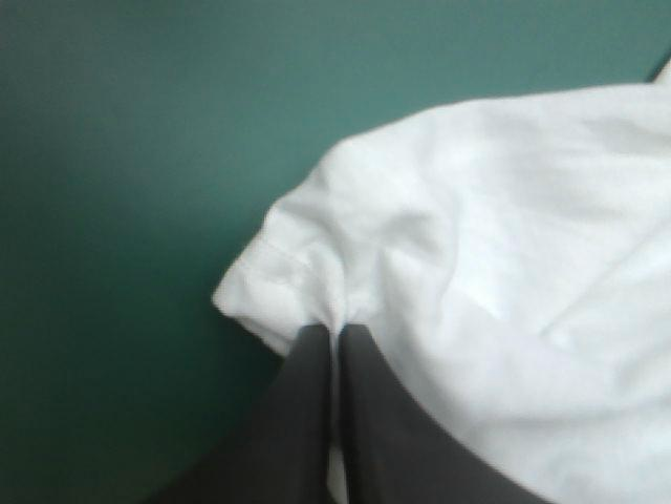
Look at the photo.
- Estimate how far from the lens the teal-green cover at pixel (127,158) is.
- 0.157 m.
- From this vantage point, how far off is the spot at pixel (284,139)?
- 0.162 m.
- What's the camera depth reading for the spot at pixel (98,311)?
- 0.154 m.
